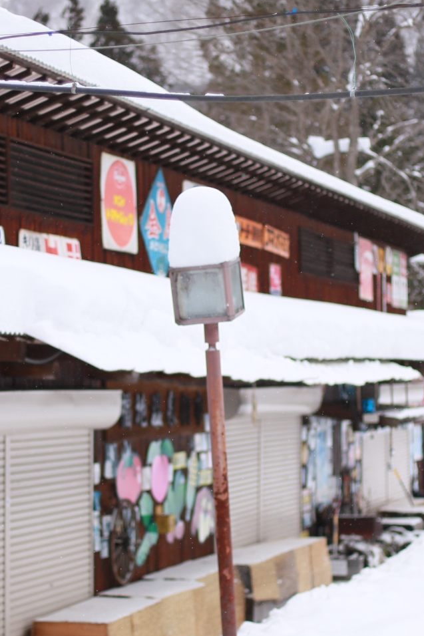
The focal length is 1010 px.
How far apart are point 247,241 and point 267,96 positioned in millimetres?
8923

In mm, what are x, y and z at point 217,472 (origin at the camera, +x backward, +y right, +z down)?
(-6981, 36, 1062)

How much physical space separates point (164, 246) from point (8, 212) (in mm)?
3185

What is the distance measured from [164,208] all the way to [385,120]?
23.9m

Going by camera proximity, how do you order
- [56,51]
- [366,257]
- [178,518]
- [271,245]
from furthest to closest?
[366,257] → [271,245] → [178,518] → [56,51]

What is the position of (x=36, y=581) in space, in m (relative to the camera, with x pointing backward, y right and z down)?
(-9.54, -1.66, 2.49)

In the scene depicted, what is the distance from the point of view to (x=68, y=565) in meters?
10.0

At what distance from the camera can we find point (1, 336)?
23.9 feet

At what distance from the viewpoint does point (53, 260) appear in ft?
30.1

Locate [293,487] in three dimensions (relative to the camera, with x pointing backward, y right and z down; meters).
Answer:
(-15.80, 1.27, 2.65)

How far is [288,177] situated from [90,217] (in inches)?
187

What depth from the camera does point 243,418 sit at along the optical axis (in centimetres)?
1374

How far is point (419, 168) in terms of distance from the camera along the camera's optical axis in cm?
3767

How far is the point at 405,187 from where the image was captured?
109 ft

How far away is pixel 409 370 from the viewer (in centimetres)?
1478

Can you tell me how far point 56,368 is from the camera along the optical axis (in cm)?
952

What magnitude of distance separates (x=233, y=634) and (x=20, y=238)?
176 inches

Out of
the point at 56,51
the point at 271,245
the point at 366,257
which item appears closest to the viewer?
the point at 56,51

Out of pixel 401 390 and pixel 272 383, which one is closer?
pixel 272 383

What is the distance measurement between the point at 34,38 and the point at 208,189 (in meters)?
3.04

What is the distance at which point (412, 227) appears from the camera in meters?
20.3

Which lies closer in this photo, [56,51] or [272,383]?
[56,51]

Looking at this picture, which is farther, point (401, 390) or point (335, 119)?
point (335, 119)
